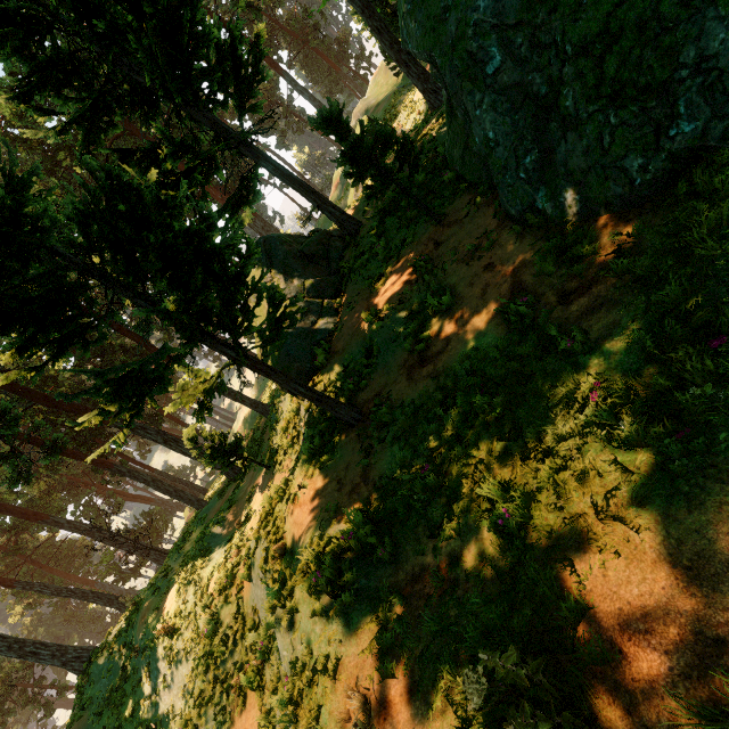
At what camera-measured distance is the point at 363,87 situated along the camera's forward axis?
75.2 meters

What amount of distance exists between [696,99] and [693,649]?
15.6ft

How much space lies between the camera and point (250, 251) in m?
6.02

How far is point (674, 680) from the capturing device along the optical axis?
7.18 ft

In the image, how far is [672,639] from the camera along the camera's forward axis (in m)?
2.33

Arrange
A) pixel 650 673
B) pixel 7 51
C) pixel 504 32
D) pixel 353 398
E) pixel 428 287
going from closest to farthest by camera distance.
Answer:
pixel 650 673 → pixel 504 32 → pixel 428 287 → pixel 353 398 → pixel 7 51

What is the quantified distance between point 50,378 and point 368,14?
1563 inches

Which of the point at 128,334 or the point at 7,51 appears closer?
the point at 7,51

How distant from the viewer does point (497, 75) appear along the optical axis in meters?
6.03

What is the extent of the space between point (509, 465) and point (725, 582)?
203cm

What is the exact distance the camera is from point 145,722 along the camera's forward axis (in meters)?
13.6

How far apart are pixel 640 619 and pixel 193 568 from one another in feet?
55.5

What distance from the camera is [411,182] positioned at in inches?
325

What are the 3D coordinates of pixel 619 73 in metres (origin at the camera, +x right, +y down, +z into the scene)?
(2.95, -3.37, 4.22)

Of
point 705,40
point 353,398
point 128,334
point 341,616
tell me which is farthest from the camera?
point 128,334

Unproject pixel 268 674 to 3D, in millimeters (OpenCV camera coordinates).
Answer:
(-2230, 7192, 8445)

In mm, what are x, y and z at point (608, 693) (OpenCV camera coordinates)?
(1651, 2220, 2463)

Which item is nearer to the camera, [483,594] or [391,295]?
[483,594]

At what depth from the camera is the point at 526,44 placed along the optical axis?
544cm

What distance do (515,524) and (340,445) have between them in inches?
193

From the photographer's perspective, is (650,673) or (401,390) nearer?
(650,673)

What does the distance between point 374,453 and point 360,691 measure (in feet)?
11.6

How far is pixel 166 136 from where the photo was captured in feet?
29.2
